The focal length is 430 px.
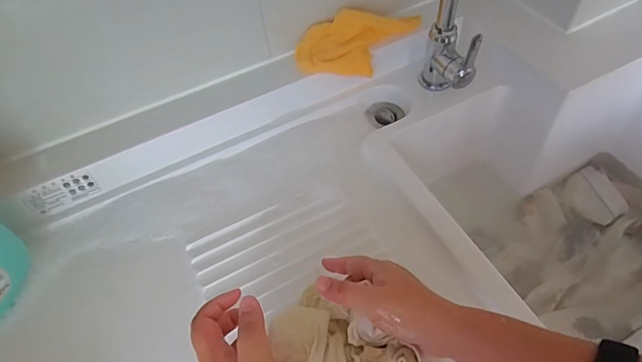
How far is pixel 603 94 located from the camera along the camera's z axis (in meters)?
0.704

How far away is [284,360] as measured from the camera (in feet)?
1.111

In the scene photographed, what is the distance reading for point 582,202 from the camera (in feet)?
2.288

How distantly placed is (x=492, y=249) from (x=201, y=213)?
0.440 meters

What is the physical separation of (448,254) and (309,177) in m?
0.210

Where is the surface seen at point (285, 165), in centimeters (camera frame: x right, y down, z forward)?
(-5.0, -2.1, 60.2)

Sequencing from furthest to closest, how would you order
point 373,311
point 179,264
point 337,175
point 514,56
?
1. point 514,56
2. point 337,175
3. point 179,264
4. point 373,311

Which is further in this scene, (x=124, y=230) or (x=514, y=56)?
(x=514, y=56)

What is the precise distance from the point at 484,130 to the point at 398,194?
260 mm

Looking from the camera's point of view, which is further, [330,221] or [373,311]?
[330,221]

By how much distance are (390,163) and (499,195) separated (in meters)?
0.259

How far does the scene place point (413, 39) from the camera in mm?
682

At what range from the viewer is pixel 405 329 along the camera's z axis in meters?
0.336

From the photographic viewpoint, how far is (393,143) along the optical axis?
60.8 centimetres

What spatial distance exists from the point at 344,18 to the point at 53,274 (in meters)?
0.514

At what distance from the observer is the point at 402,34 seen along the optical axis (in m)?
0.664

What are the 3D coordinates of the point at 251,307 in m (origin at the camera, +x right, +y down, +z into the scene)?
(-0.053, 0.096, 0.326)

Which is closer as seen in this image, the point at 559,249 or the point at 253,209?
the point at 253,209

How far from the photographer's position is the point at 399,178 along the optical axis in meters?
0.563

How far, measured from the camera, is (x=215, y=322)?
1.111 ft

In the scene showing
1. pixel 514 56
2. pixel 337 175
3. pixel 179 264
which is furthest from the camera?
pixel 514 56

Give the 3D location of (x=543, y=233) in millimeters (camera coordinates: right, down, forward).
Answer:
(359, 84, 676)

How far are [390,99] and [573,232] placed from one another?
1.200 feet
